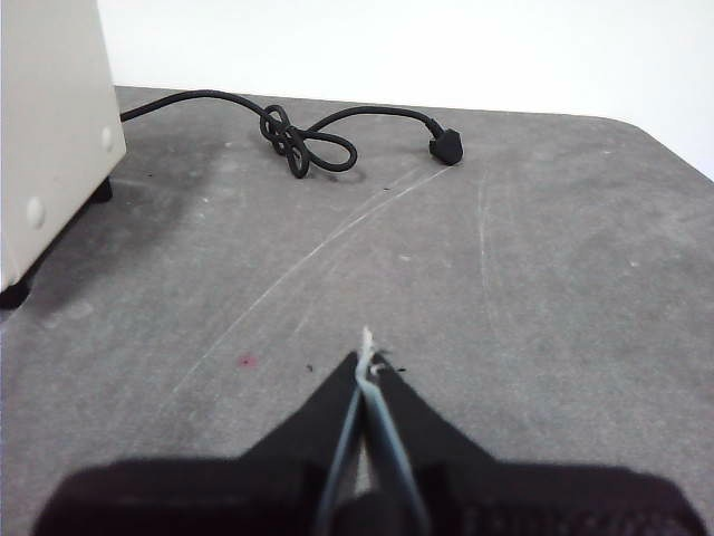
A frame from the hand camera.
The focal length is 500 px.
### The spot at pixel column 198, row 34 — depth in inches?
The camera is 26.4 inches from the spot at pixel column 198, row 34.

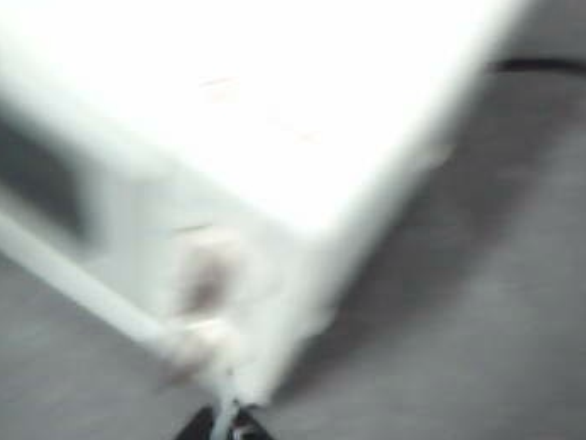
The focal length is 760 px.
### The spot at pixel column 101, row 320 — depth in inches?
The camera is 16.1 inches from the spot at pixel column 101, row 320.

